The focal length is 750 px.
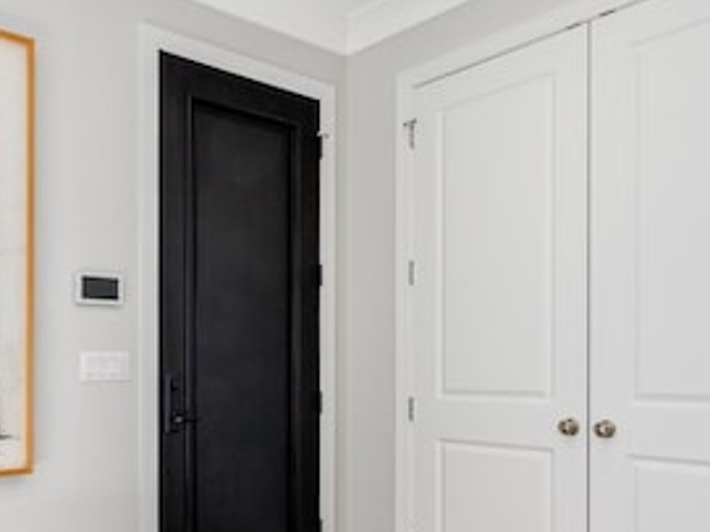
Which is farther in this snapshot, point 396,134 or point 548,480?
point 396,134

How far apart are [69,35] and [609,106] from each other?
6.48 ft

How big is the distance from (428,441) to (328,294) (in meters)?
0.84

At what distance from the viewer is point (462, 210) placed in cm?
333

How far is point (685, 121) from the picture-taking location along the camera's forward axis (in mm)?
2791

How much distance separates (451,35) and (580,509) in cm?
202

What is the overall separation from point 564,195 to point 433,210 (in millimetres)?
586

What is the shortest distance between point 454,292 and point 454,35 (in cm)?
110

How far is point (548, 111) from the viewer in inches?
123

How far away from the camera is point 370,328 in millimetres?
3634

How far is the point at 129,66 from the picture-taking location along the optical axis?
2907 mm

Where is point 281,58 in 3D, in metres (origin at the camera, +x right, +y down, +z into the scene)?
(-0.36, -0.93, 3.52)

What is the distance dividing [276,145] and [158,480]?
158cm

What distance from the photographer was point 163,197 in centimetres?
295

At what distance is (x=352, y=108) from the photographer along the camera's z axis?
12.6 feet

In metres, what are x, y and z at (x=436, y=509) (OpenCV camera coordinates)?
(0.34, 1.07, 3.29)

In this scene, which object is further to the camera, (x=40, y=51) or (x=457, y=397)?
(x=457, y=397)

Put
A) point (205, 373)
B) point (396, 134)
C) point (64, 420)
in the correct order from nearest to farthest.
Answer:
point (64, 420), point (205, 373), point (396, 134)

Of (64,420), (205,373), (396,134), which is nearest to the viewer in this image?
(64,420)

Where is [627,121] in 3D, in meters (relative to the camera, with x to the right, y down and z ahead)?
(0.93, -0.49, 2.92)

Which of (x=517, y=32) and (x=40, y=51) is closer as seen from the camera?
(x=40, y=51)

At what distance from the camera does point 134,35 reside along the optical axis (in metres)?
2.94

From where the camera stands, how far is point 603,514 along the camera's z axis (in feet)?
9.26
